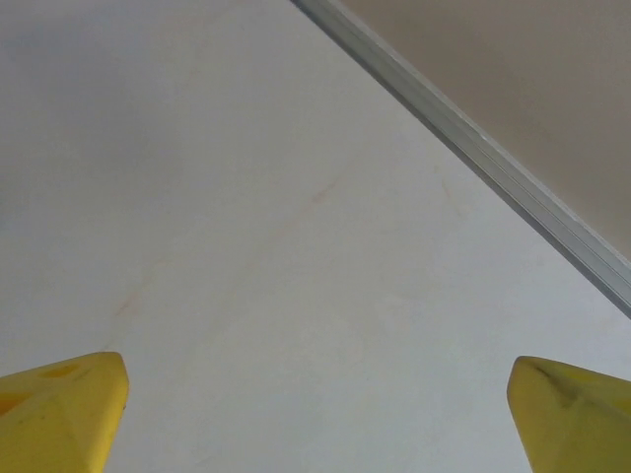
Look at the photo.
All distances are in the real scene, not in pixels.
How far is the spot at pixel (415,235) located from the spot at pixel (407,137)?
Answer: 6.8 cm
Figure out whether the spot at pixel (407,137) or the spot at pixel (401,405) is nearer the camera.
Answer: the spot at pixel (401,405)
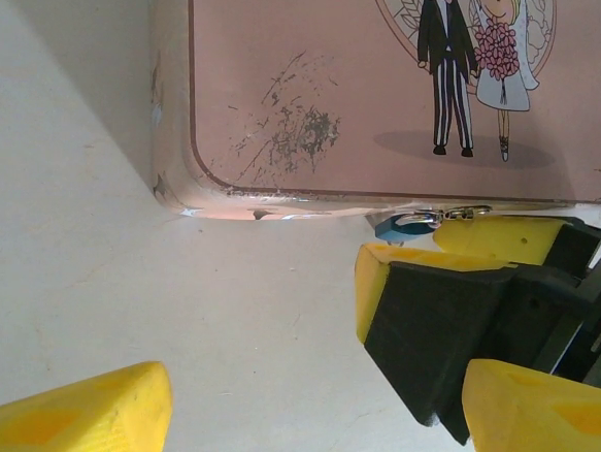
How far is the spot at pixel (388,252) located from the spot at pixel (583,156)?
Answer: 12.8 cm
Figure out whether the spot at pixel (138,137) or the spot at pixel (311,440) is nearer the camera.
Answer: the spot at pixel (138,137)
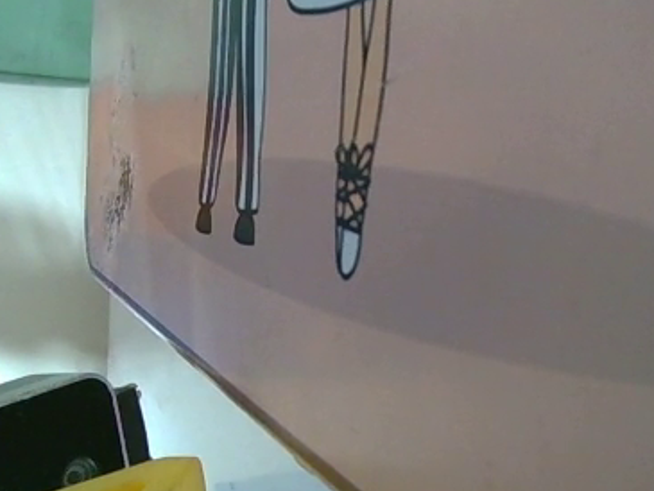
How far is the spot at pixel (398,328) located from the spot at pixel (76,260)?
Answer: 63.7 cm
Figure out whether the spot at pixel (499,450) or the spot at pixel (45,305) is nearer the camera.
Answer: the spot at pixel (499,450)
